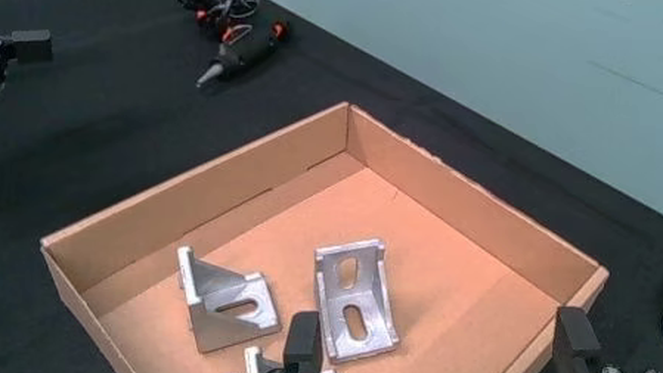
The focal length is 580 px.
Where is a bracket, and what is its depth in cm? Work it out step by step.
Pixel: (363, 297)
Edges: (346, 245), (363, 355)
Size in the image = sqrt((363 - 346)**2 + (355 - 245)**2) = 111 px
Real size ~ 5.4 cm
Depth = focal length * real size / size in the image = 580 * 5.4 / 111 = 28.2 cm
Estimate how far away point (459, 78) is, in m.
0.828
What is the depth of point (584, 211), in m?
0.393
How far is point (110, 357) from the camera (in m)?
0.256
